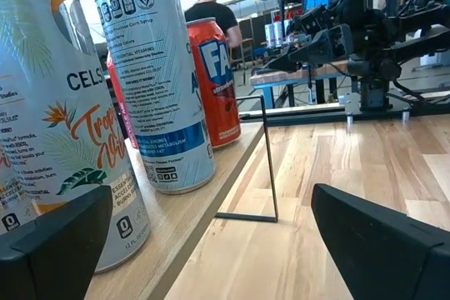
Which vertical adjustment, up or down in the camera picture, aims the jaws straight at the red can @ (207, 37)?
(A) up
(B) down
A
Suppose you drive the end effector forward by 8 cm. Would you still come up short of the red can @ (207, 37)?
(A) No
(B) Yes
B
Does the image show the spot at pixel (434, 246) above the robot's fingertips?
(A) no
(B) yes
A
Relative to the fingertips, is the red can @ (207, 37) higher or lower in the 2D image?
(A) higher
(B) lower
A
